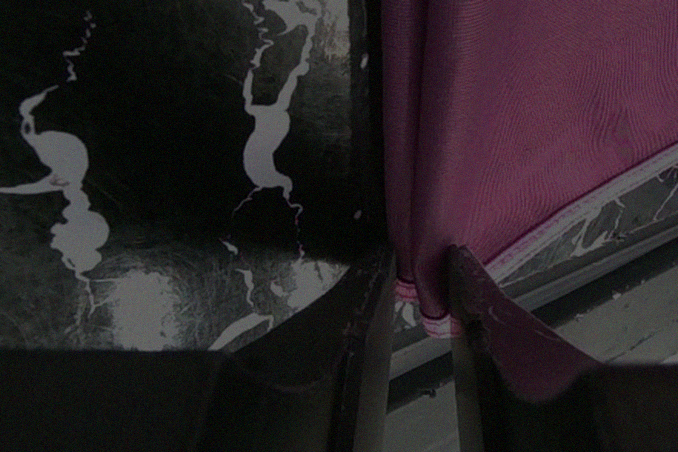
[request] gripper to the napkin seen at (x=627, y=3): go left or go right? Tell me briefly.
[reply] Right, I think.
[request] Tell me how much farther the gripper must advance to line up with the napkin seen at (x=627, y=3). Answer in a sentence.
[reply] The napkin seen at (x=627, y=3) is 4.8 cm ahead.
